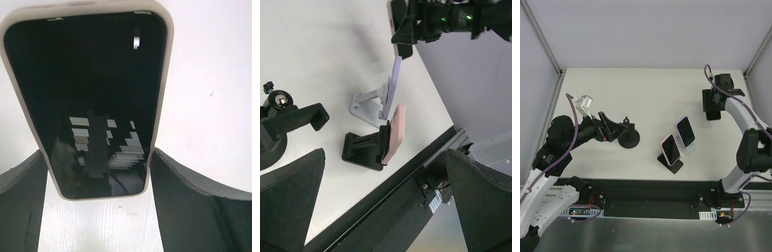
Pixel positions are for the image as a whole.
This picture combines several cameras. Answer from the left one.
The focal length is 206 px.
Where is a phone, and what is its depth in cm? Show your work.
Location: (85, 94)
Edges: (19, 100), (163, 100)
Apparent span = 163 - 19 = 144 px
True span: about 7.7 cm
Distance = focal length * true span / apparent span = 206 * 7.7 / 144 = 11.0 cm
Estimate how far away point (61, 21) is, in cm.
8.3
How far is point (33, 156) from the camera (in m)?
0.127
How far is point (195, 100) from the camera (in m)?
0.263
